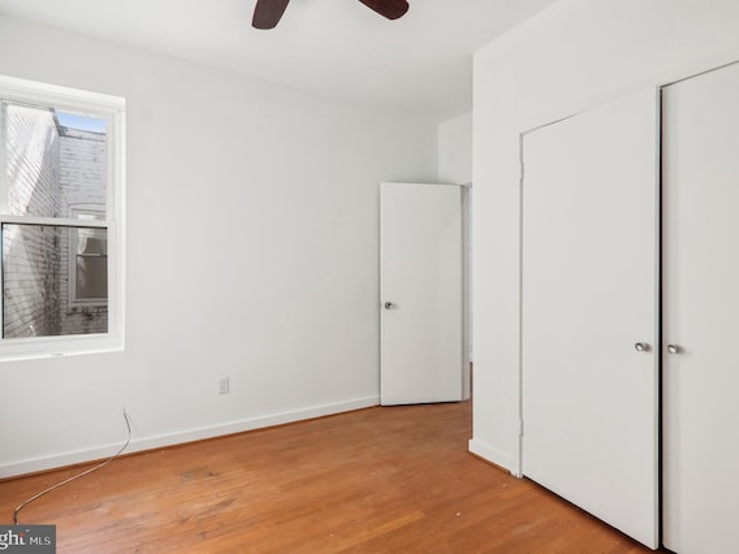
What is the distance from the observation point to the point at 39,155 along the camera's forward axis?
2712 millimetres

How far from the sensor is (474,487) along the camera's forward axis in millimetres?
2341

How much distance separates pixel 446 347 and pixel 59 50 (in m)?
3.63

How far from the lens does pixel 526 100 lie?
2418 mm

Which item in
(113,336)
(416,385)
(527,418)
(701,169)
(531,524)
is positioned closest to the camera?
(701,169)

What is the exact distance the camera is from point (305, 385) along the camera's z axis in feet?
11.5

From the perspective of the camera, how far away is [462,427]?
326 centimetres

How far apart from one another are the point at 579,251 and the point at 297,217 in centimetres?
222

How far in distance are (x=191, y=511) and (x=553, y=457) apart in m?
1.96

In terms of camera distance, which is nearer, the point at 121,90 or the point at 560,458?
the point at 560,458

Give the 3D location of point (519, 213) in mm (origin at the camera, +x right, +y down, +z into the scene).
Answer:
(915, -383, 2458)

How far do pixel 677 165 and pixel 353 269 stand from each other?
2544mm

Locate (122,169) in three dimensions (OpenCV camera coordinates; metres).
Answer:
(-1.70, -0.74, 2.89)

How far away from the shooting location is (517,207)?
2474mm

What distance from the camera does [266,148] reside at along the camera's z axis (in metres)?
3.32

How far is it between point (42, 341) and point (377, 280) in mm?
2510

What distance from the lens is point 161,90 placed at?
2928mm

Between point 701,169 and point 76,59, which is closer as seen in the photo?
point 701,169

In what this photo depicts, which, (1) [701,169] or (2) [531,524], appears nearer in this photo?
(1) [701,169]

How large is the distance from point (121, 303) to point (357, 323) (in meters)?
1.85

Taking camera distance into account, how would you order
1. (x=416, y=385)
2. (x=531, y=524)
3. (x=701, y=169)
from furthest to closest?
(x=416, y=385), (x=531, y=524), (x=701, y=169)

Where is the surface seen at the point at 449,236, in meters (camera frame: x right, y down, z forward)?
(0.77, -0.39, 3.90)

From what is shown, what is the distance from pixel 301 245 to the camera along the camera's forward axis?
3.49m
